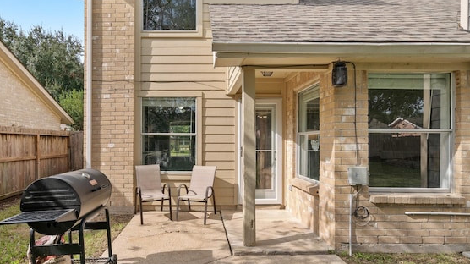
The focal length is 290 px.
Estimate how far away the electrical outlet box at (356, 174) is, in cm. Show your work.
Edges: (347, 176), (368, 176)
True size ≈ 26.6 cm
Size in the image = 368 - 347 = 21 px
Depth = focal length × true size / size in the image = 290 × 26.6 / 21 = 367.3 cm
